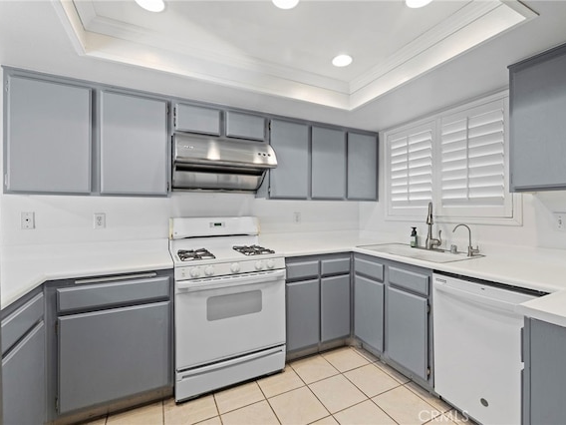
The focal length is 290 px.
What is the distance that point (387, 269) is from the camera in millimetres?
2238

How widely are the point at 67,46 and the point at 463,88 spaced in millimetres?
2554

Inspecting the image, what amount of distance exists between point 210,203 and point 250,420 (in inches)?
66.8

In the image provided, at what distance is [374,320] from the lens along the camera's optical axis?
2.37m

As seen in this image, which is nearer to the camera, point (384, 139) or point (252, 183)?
point (252, 183)

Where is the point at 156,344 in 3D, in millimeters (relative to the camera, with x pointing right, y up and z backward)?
(-821, -862, -1896)

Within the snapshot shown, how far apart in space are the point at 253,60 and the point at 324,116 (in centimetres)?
86

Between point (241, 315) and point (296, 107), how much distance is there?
1.76 meters

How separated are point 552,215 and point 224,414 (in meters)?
2.48

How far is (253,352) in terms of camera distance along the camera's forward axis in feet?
7.05

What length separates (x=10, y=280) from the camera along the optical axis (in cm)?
146

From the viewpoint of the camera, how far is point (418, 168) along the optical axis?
109 inches

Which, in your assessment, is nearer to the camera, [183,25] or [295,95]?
[183,25]

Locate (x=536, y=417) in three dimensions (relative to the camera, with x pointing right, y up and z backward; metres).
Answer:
(0.92, -0.74, -1.00)

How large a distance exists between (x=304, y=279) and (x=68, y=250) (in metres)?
1.81

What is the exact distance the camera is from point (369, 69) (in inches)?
87.7

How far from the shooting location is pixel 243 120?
249 cm

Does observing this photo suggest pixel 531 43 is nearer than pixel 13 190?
Yes

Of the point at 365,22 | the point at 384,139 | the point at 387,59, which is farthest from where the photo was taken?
the point at 384,139

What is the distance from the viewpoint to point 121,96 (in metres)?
2.10

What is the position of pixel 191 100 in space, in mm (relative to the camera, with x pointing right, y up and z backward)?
(-731, 903, -2324)

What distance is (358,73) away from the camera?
2.31 metres

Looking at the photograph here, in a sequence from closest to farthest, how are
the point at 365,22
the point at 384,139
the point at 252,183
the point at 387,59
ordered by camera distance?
the point at 365,22
the point at 387,59
the point at 252,183
the point at 384,139
